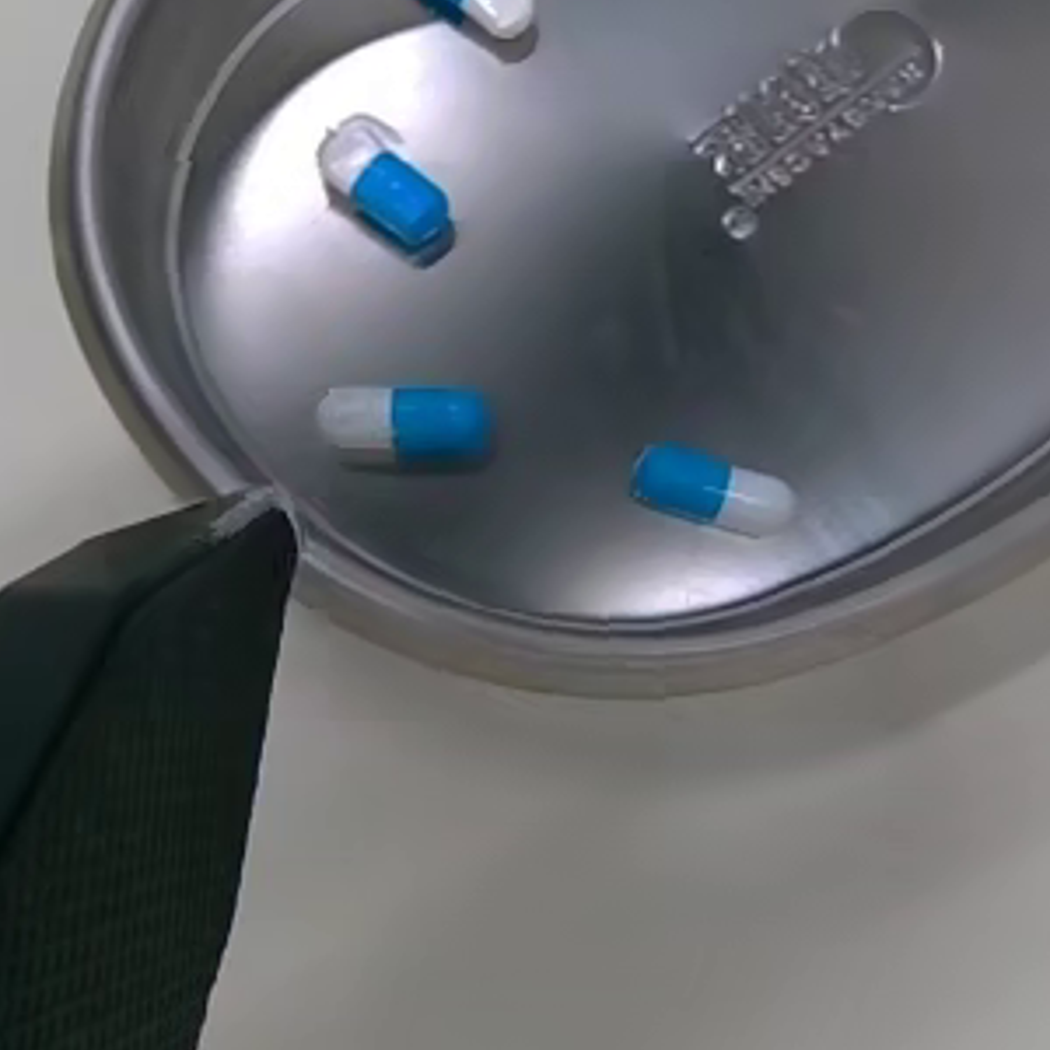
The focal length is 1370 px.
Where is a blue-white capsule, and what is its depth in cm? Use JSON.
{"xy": [691, 484], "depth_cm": 15.7}
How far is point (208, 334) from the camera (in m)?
0.159
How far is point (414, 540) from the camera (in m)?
0.156
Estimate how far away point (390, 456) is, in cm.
15.7
